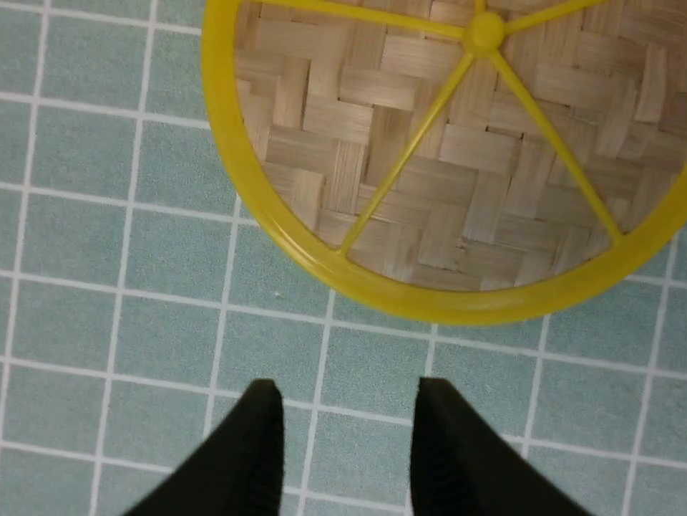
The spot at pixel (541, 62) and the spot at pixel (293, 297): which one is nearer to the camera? the spot at pixel (541, 62)
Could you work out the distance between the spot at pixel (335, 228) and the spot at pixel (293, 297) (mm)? approx. 42 millimetres
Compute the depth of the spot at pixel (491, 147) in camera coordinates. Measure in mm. approx. 253 millimetres
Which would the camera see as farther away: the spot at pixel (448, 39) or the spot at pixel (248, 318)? the spot at pixel (248, 318)
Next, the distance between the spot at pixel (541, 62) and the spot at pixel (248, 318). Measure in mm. approx. 160 millimetres
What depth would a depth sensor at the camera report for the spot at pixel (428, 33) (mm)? approx. 249 millimetres
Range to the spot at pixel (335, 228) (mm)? approx. 266 millimetres
